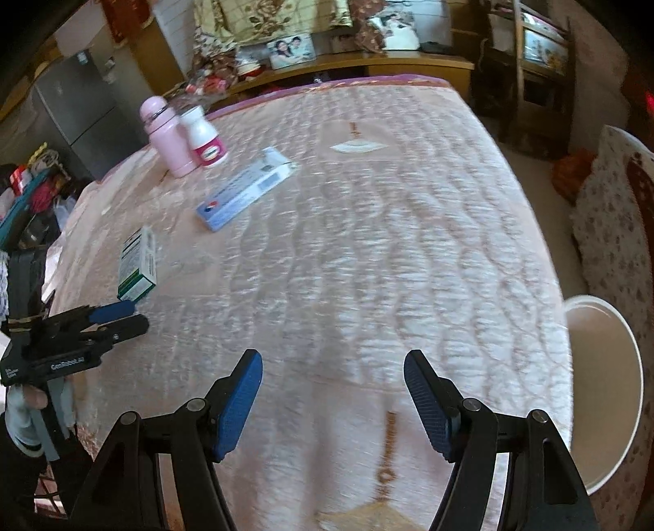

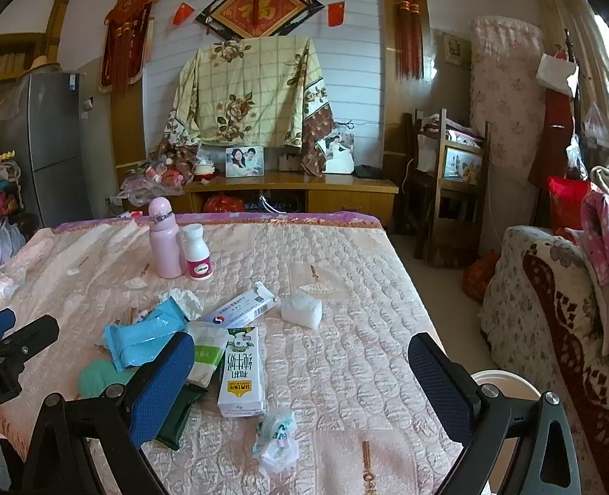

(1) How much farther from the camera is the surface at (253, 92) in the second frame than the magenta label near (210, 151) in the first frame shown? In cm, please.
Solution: 105.5 cm
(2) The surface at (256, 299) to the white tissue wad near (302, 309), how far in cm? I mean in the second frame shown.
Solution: 8.3 cm
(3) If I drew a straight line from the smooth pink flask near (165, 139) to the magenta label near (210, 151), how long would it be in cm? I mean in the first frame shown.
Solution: 9.1 cm
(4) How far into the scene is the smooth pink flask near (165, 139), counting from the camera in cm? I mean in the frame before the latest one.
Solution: 29.2 cm
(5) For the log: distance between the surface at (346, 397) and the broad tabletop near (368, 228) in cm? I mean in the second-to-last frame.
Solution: 13.8 cm
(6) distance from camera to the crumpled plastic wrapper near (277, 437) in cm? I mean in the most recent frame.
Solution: 18.2 cm
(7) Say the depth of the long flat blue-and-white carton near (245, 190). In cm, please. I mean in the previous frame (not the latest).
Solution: 25.0 cm
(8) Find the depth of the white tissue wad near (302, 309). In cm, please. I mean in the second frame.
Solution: 35.1 cm
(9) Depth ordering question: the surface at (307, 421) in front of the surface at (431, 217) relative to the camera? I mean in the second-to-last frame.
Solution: yes
